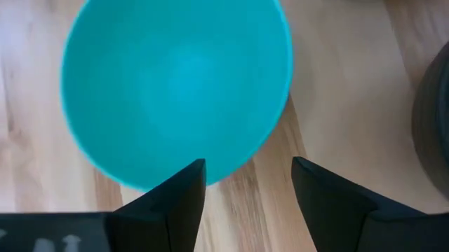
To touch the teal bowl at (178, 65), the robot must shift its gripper 0.05 m left, 0.04 m up and 0.11 m forward.
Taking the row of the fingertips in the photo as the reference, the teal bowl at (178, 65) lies above it.
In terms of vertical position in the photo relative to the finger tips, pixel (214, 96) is further up.
